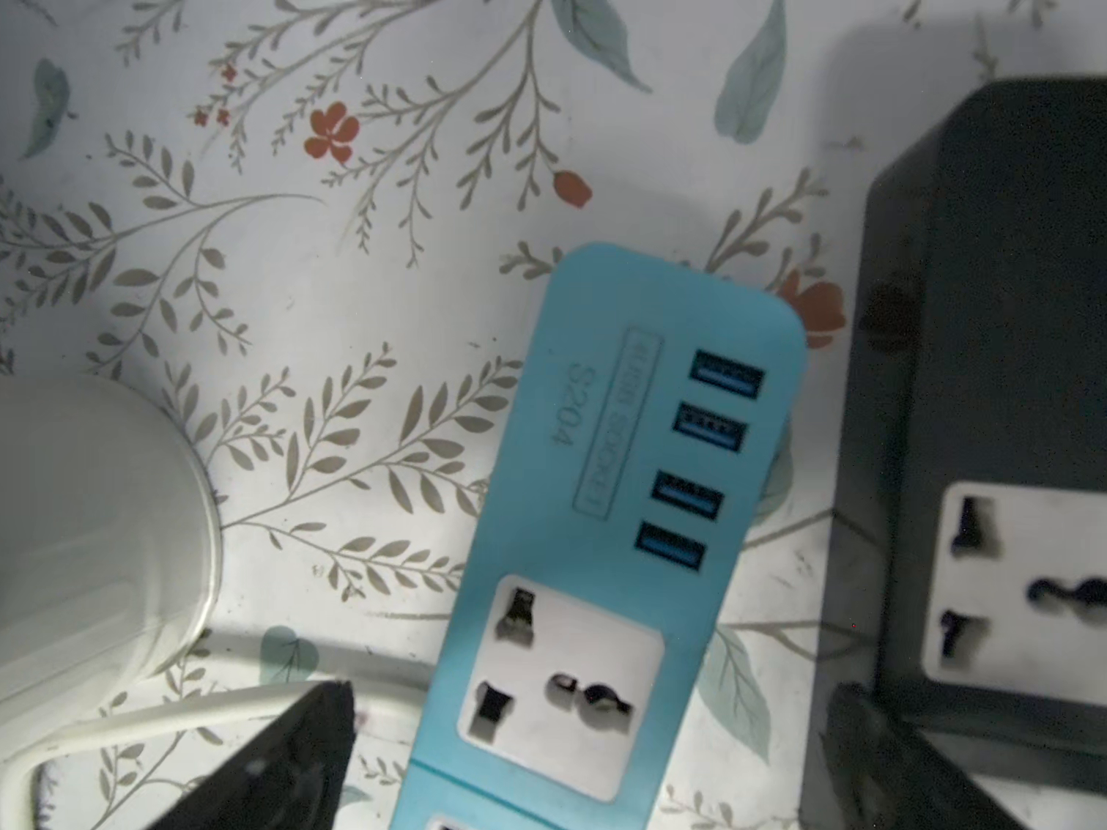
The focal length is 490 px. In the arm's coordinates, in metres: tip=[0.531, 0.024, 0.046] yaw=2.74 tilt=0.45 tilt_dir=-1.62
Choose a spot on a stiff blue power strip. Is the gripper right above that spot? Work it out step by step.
Stiff blue power strip: at (599, 496)
Spot straight below the gripper: (597, 712)
Error right in the picture ≈ 0.001 m
Error up in the picture ≈ 0.039 m
Picture right, in the arm's axes = (cos(yaw), sin(yaw)) = (cos(2.74), sin(2.74)) = (-0.920, 0.391)
Picture up, in the arm's axes = (-sin(yaw), cos(yaw)) = (-0.391, -0.920)
Move = error right × picture right + error up × picture up = 0.001 × (-0.920, 0.391) + 0.039 × (-0.391, -0.920) = (-0.016, -0.035) m
New position = tip + move = (0.531, 0.024) + (-0.016, -0.035) = (0.515, -0.011) m
Distance to move = √((-0.016)² + (-0.035)²) = 0.038 m
Lined up (within 0.02 m)? 0.038 ≥ 0.02, so no
